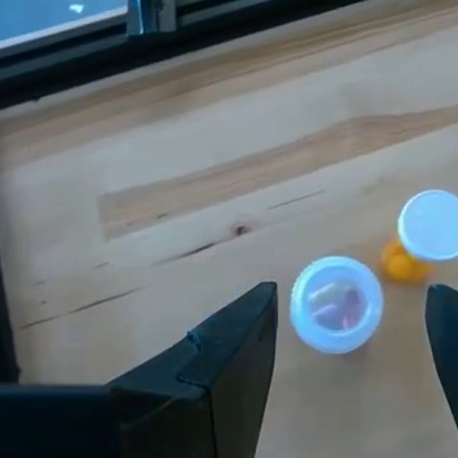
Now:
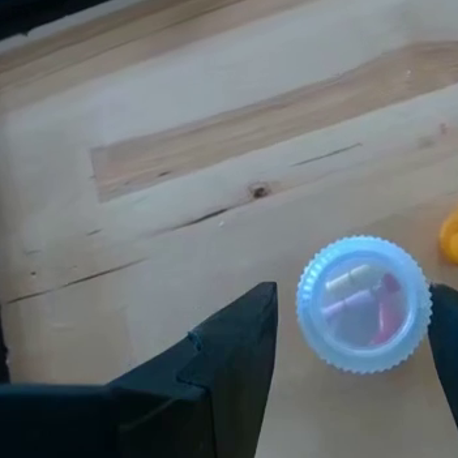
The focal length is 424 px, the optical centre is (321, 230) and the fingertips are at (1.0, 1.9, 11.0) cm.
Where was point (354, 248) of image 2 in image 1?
[329, 265]
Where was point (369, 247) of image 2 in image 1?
[340, 263]
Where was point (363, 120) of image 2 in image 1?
[321, 173]
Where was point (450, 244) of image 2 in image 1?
[390, 266]
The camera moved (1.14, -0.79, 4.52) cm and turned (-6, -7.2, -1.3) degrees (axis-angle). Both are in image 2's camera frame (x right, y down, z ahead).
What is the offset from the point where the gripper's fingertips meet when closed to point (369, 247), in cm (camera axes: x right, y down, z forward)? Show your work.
Match in image 1: (340, 263)
Lens distortion: small
Corrected for the turn = (340, 263) rotated by (6, 7.2, 1.3) degrees = (394, 220)
Disparity in y = 220 - 247 = -27 px
Pixels from centre = 220 - 230 = -10 px
Depth = (focal length · move down - pixels from centre · move ahead) / disparity = (424 · (-0.79) - (-10) · 4.52) / (-27) = (-334.96 - (-45.2)) / (-27) = -289.76 / (-27) = 10.7 cm
Right of the camera = (x - centre x) · depth / focal length = (369 - 321) · 10.7 / 424 = 1.2 cm
Down from the camera = (y - centre y) · depth / focal length = (247 - 230) · 10.7 / 424 = 0.4 cm
From the fingertips = (right, down, depth) - fingertips = (1.2, 0.4, 10.7) - (1.0, 1.9, 11.0) = (0.2, -1.5, -0.3) cm
Between the fingers? maybe
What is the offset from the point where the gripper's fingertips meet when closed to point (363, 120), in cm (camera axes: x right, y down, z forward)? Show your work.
Match in image 1: (321, 173)
Lens distortion: small
Corrected for the turn = (321, 173) rotated by (6, 7.2, 1.3) degrees = (377, 127)
Disparity in x = 377 - 363 = 14 px
Pixels from centre = 377 - 321 = 56 px
Depth = (focal length · move right - pixels from centre · move ahead) / disparity = (424 · 1.14 - 56 · 4.52) / 14 = (483.36 - 253.12) / 14 = 230.24 / 14 = 16.4 cm
Right of the camera = (x - centre x) · depth / focal length = (363 - 321) · 16.4 / 424 = 1.6 cm
Down from the camera = (y - centre y) · depth / focal length = (120 - 230) · 16.4 / 424 = -4.3 cm
From the fingertips = (right, down, depth) - fingertips = (1.6, -4.3, 16.4) - (1.0, 1.9, 11.0) = (0.6, -6.2, 5.4) cm
Between the fingers? no
